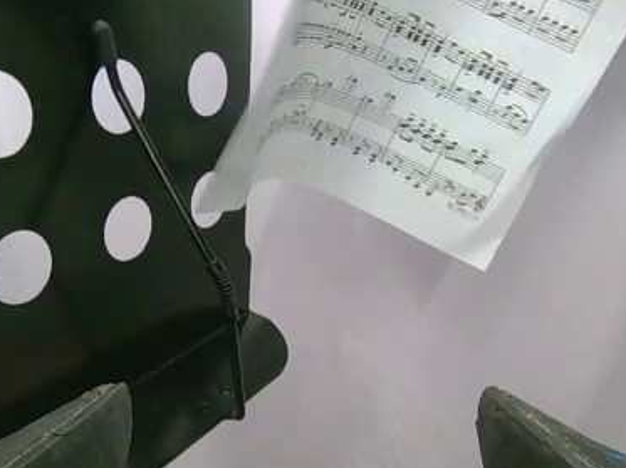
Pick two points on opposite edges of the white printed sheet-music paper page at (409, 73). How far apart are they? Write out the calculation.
Real size ≈ 13.4 cm
Edges: (287, 21), (555, 136)
Size in pixels = √((555 - 287)² + (136 - 21)²) = 292 px
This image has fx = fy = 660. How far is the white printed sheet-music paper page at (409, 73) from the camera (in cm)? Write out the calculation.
Distance from the camera = focal length · real size / size in pixels = 660 · 13.4 / 292 = 30.3 cm
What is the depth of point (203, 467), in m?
0.620
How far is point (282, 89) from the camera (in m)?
0.307
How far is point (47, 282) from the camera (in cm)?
19.8
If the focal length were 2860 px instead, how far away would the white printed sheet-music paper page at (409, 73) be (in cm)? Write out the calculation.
Distance from the camera = focal length · real size / size in pixels = 2860 · 13.4 / 292 = 131.2 cm
